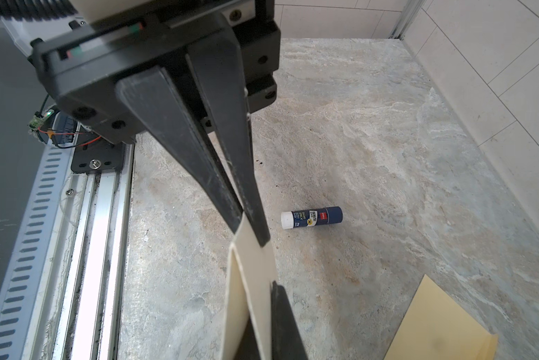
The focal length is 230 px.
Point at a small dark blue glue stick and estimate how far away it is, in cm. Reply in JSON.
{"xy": [330, 214], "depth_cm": 37.1}
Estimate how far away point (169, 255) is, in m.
0.33
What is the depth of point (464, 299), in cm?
36.3
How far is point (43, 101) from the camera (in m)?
0.42
